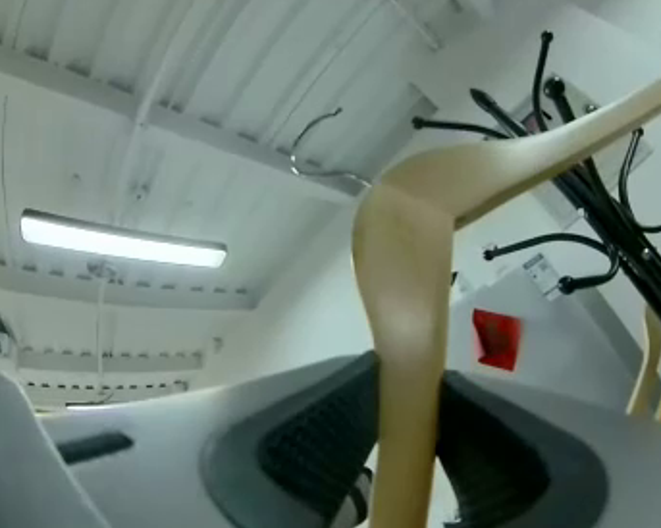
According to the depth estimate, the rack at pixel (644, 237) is 0.7 ft from the camera.
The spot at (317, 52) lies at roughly 4.5 ft from the camera.
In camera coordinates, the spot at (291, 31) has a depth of 4.0 ft.
